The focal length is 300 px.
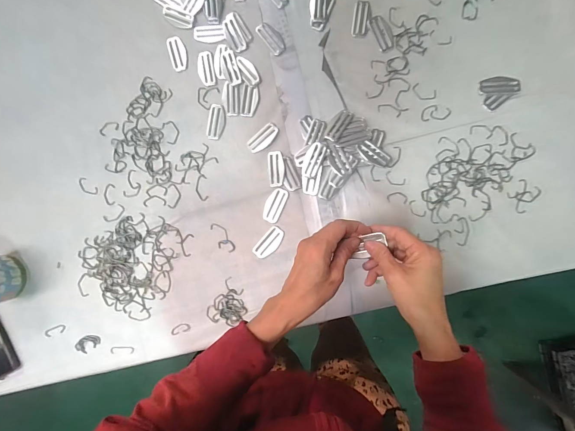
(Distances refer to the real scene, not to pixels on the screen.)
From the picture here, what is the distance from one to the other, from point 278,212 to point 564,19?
53.4cm

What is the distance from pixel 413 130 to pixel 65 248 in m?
0.640

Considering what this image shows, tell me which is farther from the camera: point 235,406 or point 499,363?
point 499,363

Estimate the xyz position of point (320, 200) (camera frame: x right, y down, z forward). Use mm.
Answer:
(55, -25, 506)

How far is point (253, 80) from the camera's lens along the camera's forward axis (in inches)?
20.40

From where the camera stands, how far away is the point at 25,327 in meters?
0.562

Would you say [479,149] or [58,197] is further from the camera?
[58,197]

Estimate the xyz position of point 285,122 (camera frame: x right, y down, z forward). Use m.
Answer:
(-0.002, -0.157, 0.515)

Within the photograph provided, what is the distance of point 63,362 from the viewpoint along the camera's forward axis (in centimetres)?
54.6

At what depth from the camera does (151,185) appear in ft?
1.765

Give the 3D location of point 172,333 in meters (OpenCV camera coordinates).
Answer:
(-0.198, 0.204, 0.527)

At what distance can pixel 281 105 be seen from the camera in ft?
1.692

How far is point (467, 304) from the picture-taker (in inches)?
51.11

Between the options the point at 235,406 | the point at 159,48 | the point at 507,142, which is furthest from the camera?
the point at 159,48

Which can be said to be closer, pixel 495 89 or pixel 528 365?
pixel 495 89

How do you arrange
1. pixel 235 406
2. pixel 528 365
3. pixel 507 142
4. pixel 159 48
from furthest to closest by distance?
1. pixel 528 365
2. pixel 159 48
3. pixel 507 142
4. pixel 235 406

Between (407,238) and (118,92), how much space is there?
533 mm

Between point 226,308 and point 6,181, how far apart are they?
46.7 centimetres

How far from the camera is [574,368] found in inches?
42.72

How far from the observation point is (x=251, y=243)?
518 mm

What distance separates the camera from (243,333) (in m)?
0.325

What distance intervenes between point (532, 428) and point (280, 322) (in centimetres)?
145.6

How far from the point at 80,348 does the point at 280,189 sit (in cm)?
45.5
